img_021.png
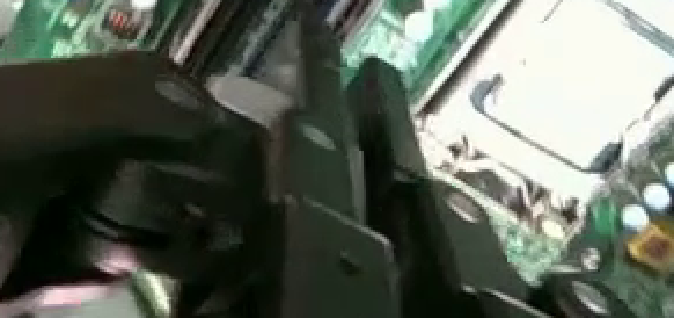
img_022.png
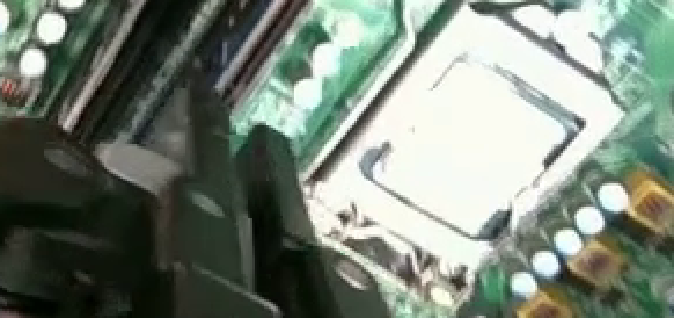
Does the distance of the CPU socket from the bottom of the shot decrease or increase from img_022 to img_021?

increase

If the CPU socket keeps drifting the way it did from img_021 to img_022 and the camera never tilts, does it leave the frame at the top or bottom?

bottom

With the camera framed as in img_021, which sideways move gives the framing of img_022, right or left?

right

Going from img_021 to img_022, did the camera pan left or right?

right

